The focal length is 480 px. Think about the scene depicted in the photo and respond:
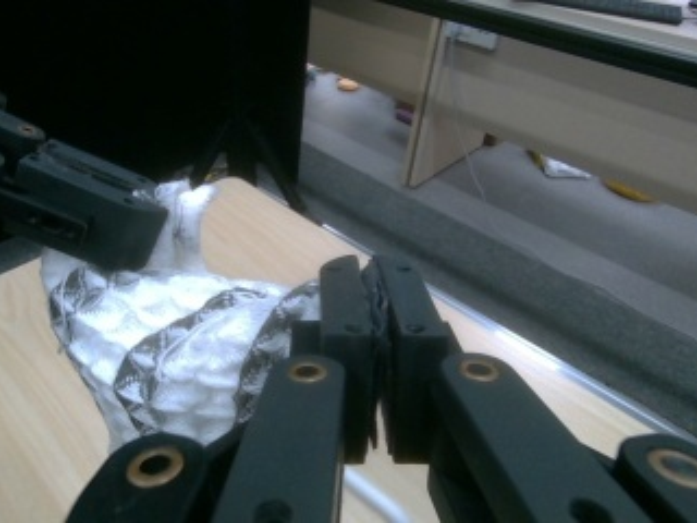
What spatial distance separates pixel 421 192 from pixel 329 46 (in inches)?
26.60

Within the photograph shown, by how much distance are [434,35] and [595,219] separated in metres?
0.967

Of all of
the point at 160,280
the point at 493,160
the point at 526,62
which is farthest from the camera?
the point at 493,160

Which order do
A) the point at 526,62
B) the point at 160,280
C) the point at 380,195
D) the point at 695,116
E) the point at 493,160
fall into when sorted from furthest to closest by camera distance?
1. the point at 493,160
2. the point at 380,195
3. the point at 526,62
4. the point at 695,116
5. the point at 160,280

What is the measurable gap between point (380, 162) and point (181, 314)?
2.012 meters

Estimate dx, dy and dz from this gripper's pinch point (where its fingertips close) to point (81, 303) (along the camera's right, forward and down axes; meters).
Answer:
(-0.078, 0.018, 0.006)

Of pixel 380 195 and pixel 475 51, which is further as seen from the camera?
pixel 380 195

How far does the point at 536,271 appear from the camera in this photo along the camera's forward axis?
1.631m

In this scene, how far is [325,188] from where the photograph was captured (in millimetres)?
1887

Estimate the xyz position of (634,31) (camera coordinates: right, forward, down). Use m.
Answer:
(0.567, 0.971, -0.457)

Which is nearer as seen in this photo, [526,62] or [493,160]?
[526,62]

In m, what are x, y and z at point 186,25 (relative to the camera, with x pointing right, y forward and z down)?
(-0.449, 1.277, -0.654)

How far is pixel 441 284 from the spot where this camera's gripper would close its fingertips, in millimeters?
1464

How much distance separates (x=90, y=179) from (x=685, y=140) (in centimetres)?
156.1

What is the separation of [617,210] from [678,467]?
2.201m

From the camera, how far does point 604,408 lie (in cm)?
47.1

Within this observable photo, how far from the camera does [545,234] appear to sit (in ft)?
5.909

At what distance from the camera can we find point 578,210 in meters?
1.945

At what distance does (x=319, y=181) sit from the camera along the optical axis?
1919 mm

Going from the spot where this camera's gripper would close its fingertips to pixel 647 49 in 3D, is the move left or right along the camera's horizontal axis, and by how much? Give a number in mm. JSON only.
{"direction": "right", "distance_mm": 552}

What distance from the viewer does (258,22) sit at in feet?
4.455

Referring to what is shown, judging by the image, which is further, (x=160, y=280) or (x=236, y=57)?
(x=236, y=57)

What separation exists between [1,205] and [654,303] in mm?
1804

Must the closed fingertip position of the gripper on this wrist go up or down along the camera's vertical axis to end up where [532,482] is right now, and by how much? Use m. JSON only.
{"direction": "down", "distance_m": 0.016}

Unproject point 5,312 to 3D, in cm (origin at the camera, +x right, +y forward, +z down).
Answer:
(-36.1, 47.4, 5.4)

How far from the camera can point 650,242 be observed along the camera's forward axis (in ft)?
6.016

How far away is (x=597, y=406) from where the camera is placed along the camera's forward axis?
0.471 meters
